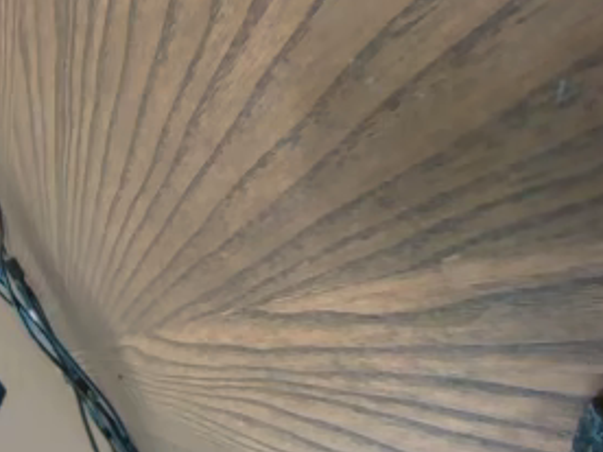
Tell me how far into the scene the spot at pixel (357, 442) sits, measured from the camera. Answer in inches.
about 7.0 inches

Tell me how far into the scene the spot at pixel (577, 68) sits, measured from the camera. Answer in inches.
about 2.9 inches

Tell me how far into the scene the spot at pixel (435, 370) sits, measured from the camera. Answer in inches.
about 5.1 inches

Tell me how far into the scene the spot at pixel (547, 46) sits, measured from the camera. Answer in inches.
about 3.0 inches

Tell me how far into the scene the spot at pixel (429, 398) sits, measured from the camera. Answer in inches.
about 5.4 inches

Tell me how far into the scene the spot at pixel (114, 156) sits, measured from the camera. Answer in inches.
about 8.4 inches

